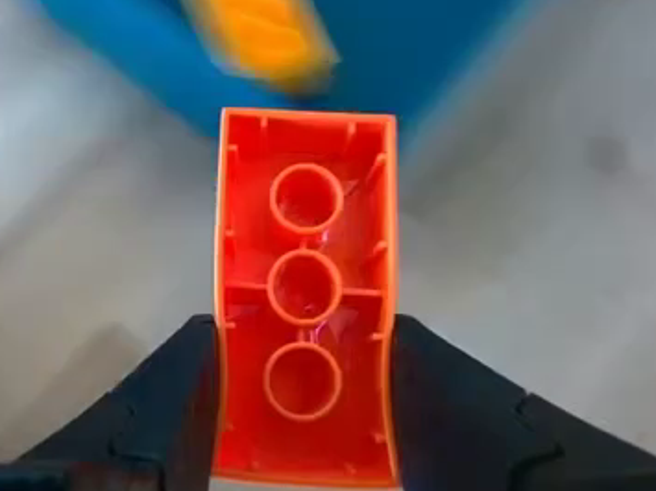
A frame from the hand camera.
The red block at pixel (303, 323) lies at a distance from the spot at pixel (180, 10) of about 18.2 cm.
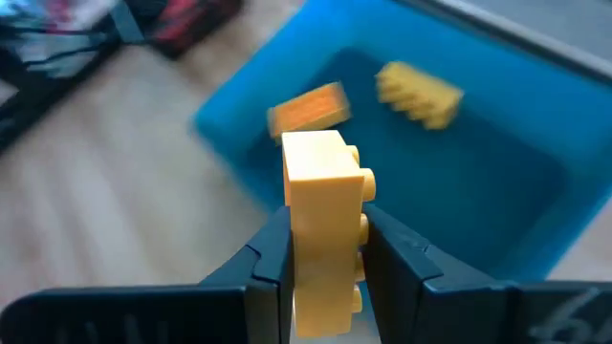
The spot at pixel (440, 239) lies at a distance from the yellow studded brick at pixel (323, 227) of about 18.3 cm.
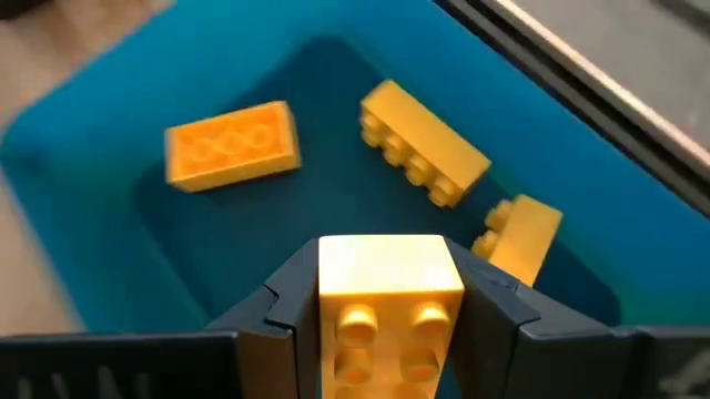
The moulded blue plastic tray at pixel (100, 132) lies at a distance from the yellow studded plastic brick at pixel (391, 299) of about 19.0 cm.
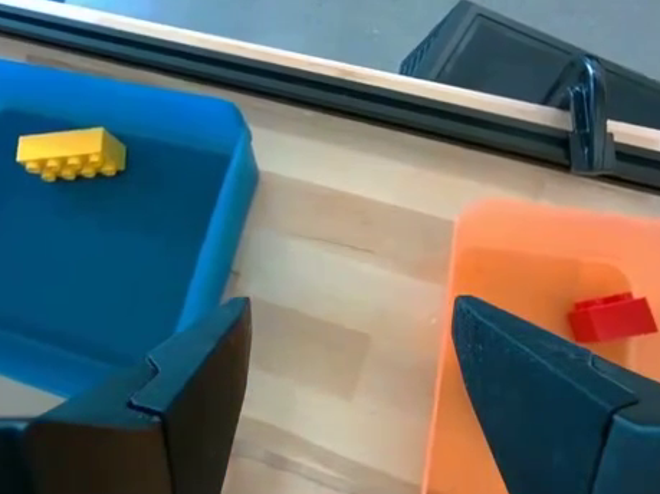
The orange tray at pixel (581, 260) lies at a distance from the yellow block at pixel (71, 151) of about 34.3 cm.
